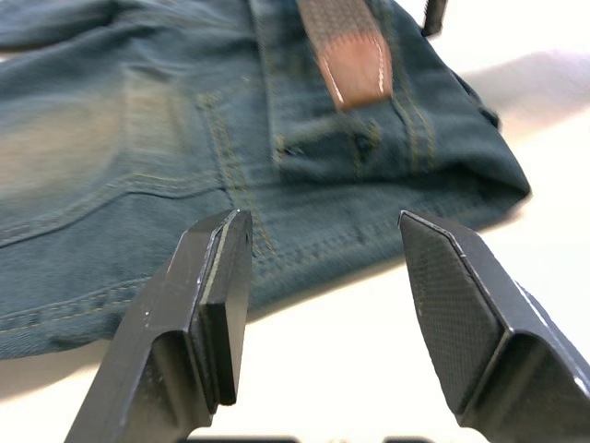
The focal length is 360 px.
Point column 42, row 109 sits 251 millimeters from the camera.
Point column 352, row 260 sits 173 millimeters from the camera.
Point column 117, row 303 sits 156 millimeters from the camera.
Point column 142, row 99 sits 247 millimeters from the camera.
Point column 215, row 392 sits 66 millimeters from the camera.
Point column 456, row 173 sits 191 millimeters from the camera.
